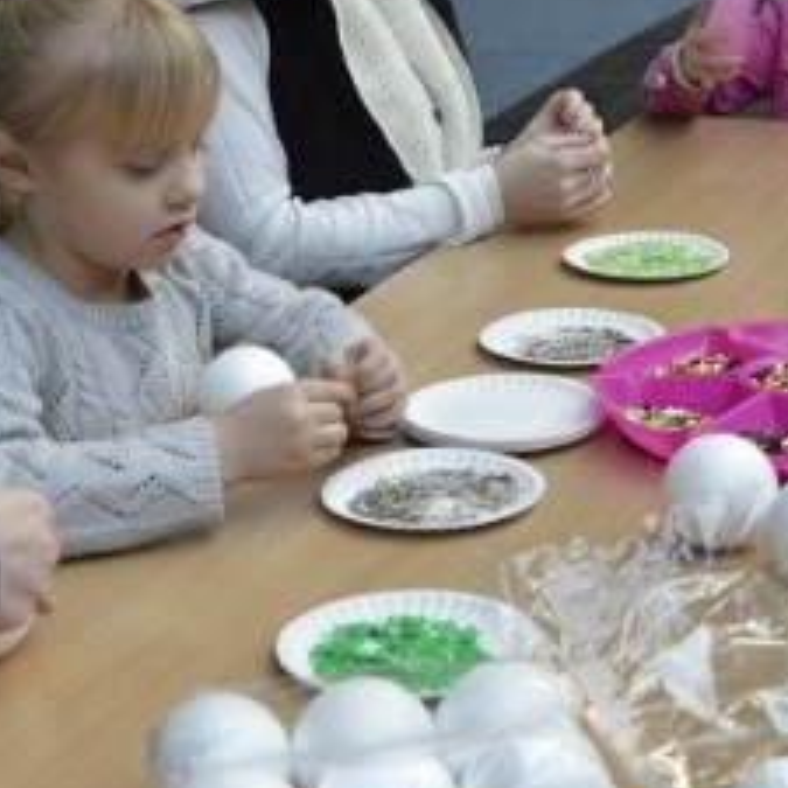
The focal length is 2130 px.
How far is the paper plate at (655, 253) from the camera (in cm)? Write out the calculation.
Edge pixels: (561, 256), (730, 256)
Real size ≈ 19.3 cm
Size in the image = 730 - 561 = 169 px
Distance from the camera = focal length × real size / size in the image = 2130 × 19.3 / 169 = 243.2 cm
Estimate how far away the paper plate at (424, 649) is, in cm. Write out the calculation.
Edge pixels: (273, 644), (543, 643)
Real size ≈ 19.1 cm
Size in the image = √((543 - 273)² + (644 - 643)²) = 270 px
Distance from the camera = focal length × real size / size in the image = 2130 × 19.1 / 270 = 150.7 cm
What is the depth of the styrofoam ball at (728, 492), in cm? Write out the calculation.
Edge pixels: (720, 432), (720, 552)
Real size ≈ 9.2 cm
Size in the image = 552 - 432 = 120 px
Distance from the camera = focal length × real size / size in the image = 2130 × 9.2 / 120 = 163.3 cm
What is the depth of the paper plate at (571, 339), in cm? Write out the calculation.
Edge pixels: (478, 332), (664, 332)
Real size ≈ 18.8 cm
Size in the image = 664 - 478 = 186 px
Distance from the camera = focal length × real size / size in the image = 2130 × 18.8 / 186 = 215.3 cm
